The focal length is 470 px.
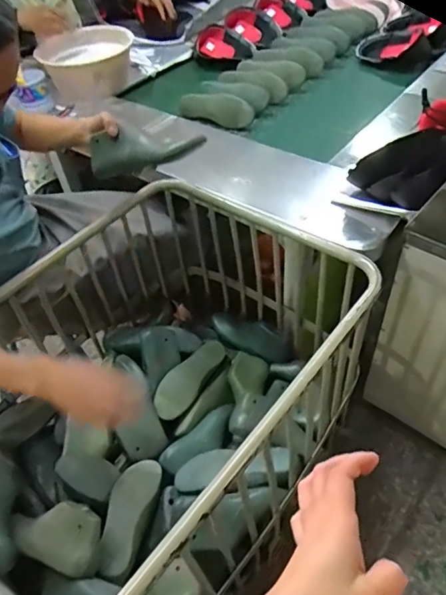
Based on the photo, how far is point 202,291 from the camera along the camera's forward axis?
4.506 ft

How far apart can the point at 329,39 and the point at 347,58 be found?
0.387 ft

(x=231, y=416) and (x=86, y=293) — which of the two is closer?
(x=231, y=416)

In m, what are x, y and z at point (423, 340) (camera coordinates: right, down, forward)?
(0.473, 0.102, 1.120)

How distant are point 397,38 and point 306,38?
0.974ft

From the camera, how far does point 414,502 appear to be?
4.298ft

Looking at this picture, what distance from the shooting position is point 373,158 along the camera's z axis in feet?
3.013

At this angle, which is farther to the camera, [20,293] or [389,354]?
[389,354]

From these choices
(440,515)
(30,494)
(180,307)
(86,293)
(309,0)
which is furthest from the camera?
(309,0)

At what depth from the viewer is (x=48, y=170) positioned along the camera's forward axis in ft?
5.119

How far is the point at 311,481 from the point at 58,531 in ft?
1.989

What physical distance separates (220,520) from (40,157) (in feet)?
4.023

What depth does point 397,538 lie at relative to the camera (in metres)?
1.237

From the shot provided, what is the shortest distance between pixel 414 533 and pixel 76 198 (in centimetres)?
124.7

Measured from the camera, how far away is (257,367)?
1.175 meters

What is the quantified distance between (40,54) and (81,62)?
7.62 inches

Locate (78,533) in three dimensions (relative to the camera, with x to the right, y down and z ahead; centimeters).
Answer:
(-23.8, 39.0, 78.3)

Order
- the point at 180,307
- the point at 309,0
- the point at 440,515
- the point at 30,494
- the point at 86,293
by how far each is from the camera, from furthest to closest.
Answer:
the point at 309,0 → the point at 180,307 → the point at 440,515 → the point at 86,293 → the point at 30,494

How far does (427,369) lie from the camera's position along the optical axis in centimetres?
117.8

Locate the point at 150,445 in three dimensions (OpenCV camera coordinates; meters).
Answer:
(-0.160, 0.325, 1.039)

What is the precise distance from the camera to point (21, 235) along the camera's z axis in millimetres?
1043

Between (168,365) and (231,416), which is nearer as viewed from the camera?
(231,416)

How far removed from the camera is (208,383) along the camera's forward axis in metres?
1.170
